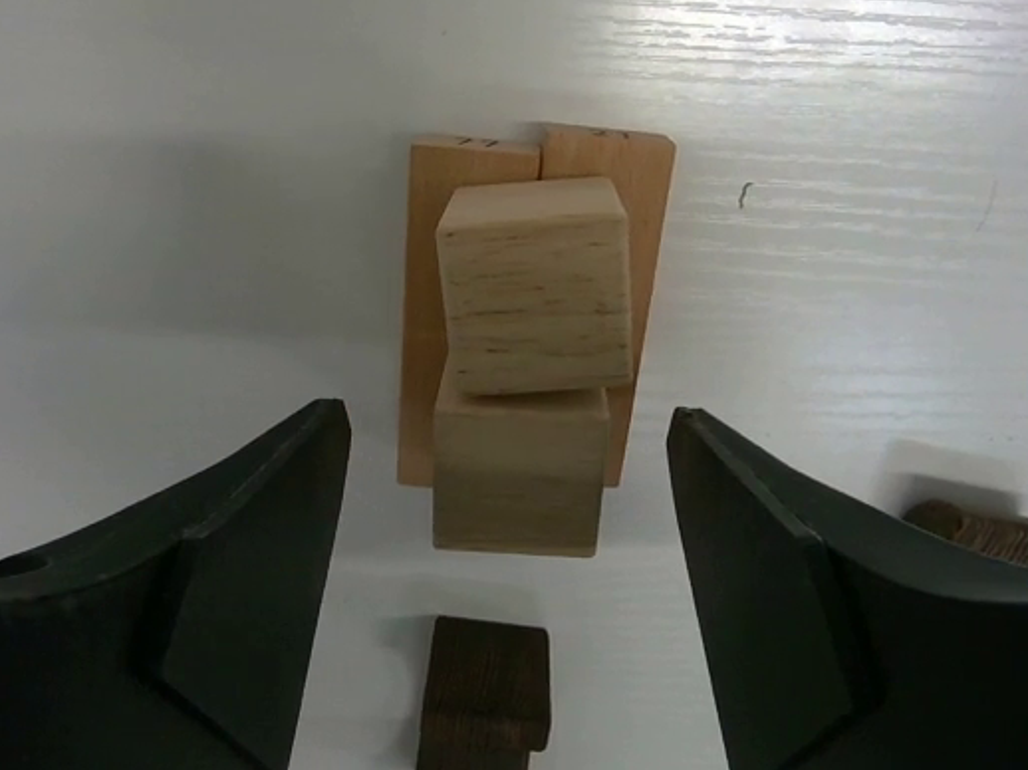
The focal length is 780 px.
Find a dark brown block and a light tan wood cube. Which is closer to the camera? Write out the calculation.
Dark brown block: at (1025, 540), depth ~ 16.9 cm
Light tan wood cube: at (534, 253), depth ~ 12.1 cm
Compare the depths: 12.1 < 16.9
Closer: light tan wood cube
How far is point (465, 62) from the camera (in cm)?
15.3
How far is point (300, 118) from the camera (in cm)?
15.7
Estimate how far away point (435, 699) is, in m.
0.179
